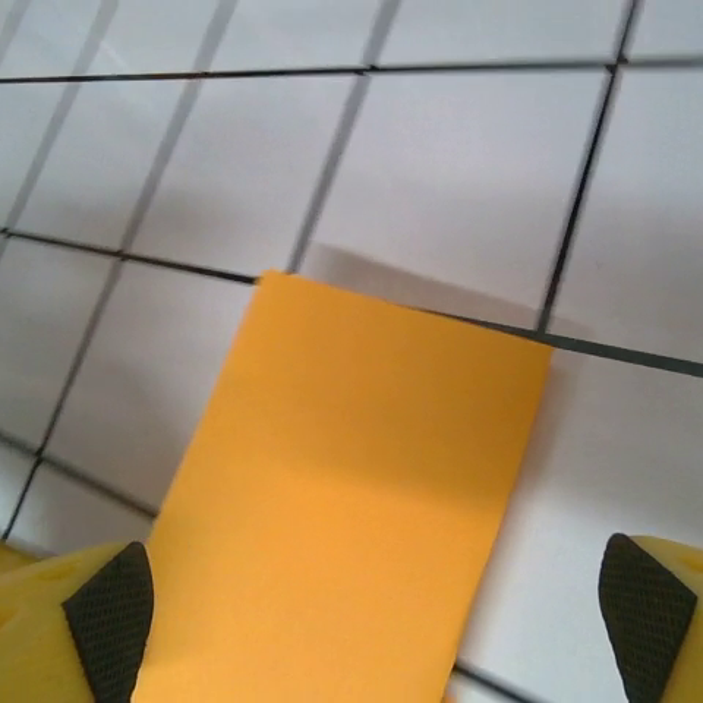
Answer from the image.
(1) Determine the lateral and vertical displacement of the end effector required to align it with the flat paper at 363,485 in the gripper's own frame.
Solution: Go 0.2 cm left and 4.2 cm down.
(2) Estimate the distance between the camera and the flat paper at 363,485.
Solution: Estimated at 17.8 cm.
